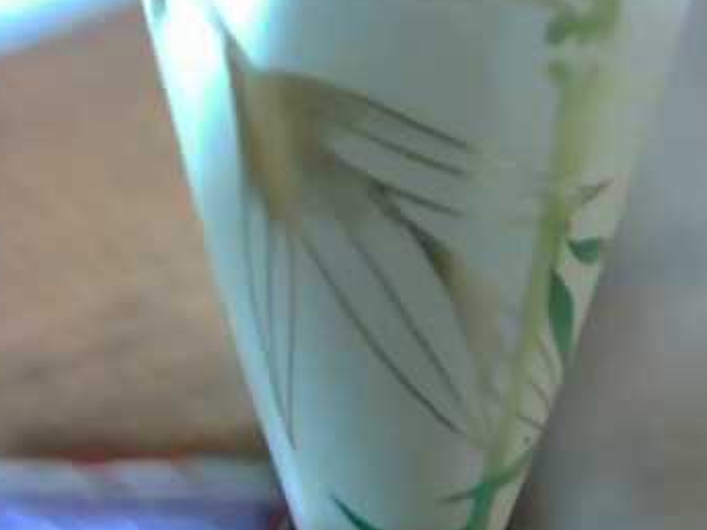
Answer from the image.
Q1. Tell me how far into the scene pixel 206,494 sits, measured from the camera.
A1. 7.9 inches

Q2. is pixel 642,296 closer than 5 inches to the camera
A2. No

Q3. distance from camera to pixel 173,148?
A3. 8.3 inches

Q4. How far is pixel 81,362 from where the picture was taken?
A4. 8.9 inches

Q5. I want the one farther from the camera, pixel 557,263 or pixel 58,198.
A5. Pixel 58,198

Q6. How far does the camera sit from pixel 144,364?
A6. 8.6 inches

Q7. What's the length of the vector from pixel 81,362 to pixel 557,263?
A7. 6.1 inches

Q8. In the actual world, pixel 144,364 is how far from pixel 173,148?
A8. 2.7 inches

